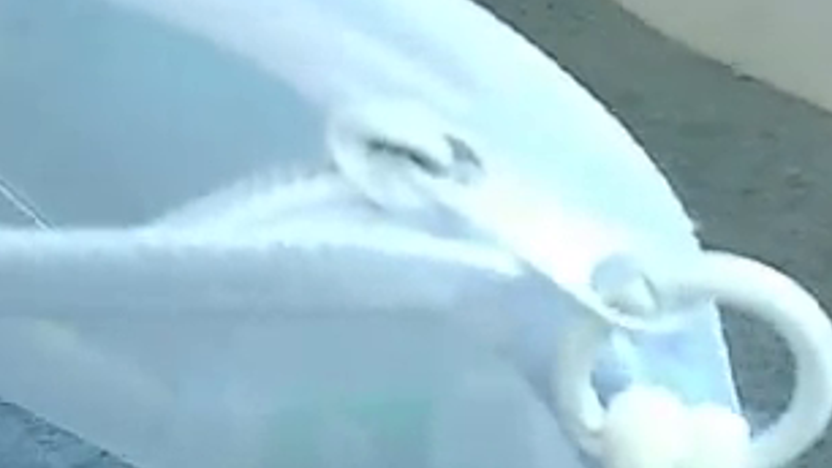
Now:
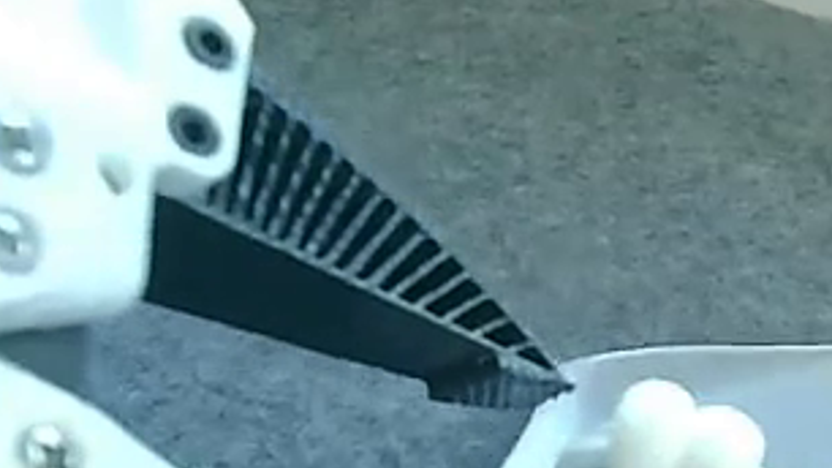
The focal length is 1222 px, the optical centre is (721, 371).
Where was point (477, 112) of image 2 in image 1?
out of view
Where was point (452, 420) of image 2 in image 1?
out of view
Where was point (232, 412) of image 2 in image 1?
out of view
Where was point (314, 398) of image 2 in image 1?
out of view
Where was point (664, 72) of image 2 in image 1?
out of view
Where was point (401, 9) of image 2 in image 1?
out of view
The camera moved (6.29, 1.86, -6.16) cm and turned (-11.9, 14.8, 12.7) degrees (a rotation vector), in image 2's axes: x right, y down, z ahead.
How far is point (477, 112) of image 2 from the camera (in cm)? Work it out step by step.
In image 1: out of view, so can't triangulate
Estimated depth ≈ 43.9 cm
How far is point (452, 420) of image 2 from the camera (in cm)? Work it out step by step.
In image 1: out of view, so can't triangulate
Estimated depth ≈ 33.1 cm
